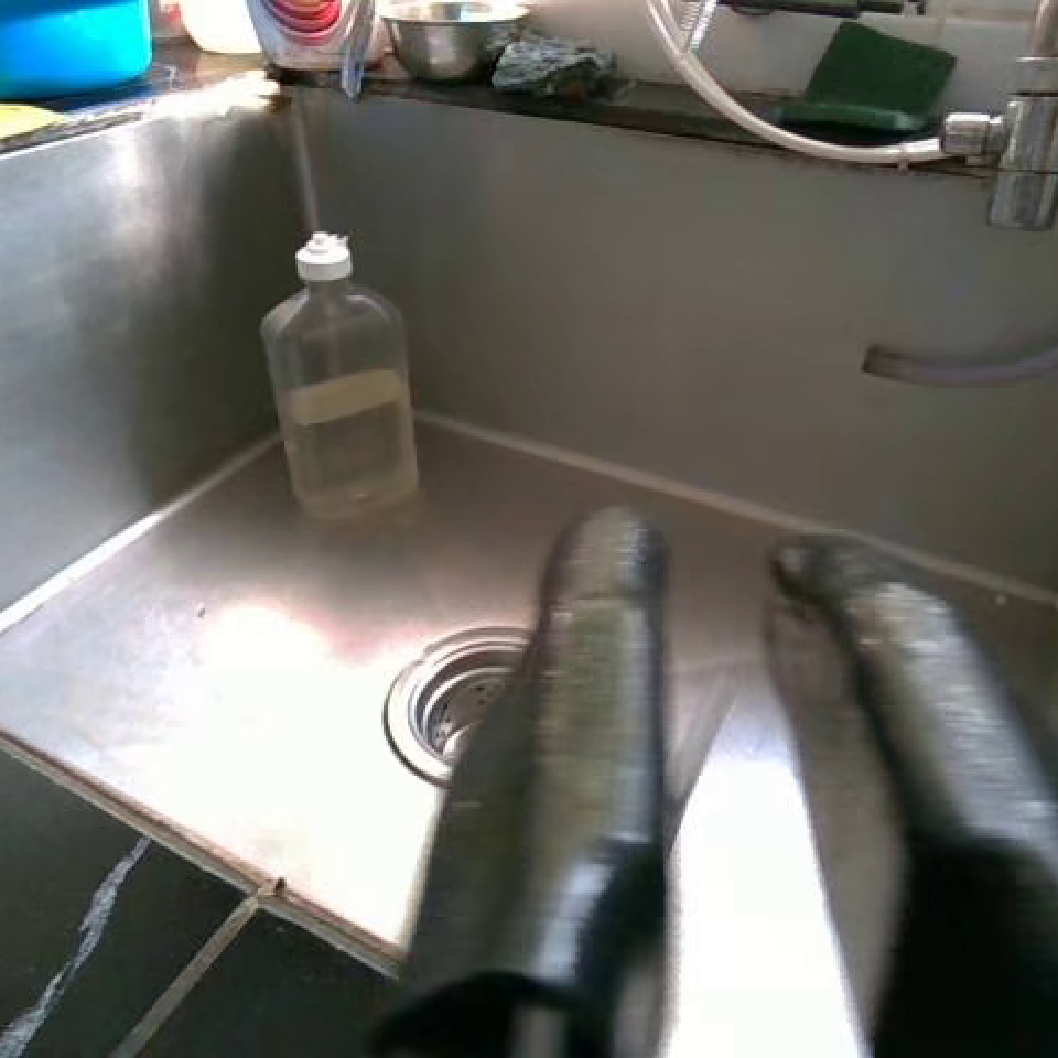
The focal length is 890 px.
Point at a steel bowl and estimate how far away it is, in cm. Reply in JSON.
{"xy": [448, 42], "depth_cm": 49.3}
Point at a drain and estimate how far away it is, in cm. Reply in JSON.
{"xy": [444, 693], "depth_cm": 46.3}
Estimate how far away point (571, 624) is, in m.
0.070
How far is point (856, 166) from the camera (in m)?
0.437
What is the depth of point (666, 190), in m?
0.489
